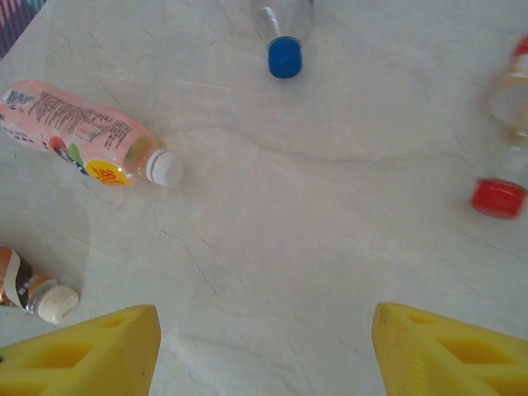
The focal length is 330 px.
If this image were rotated 180 degrees, on which side of the red cap at <497, 198> would the white cap at <59, 301> be, right or left?
right
After releasing the red cap at <497, 198>, which way in the camera image should the wrist move to get to the blue cap at <285, 57>, right or left?
left
In a Ken Burns effect going from the white cap at <59, 301> to the blue cap at <285, 57>, does the view drift left or right?
right
Ranking the objects by how close they appear to the image's bottom edge, closest first, does the blue-capped bottle at <283, 21> rank above the white cap at <59, 301>?
no
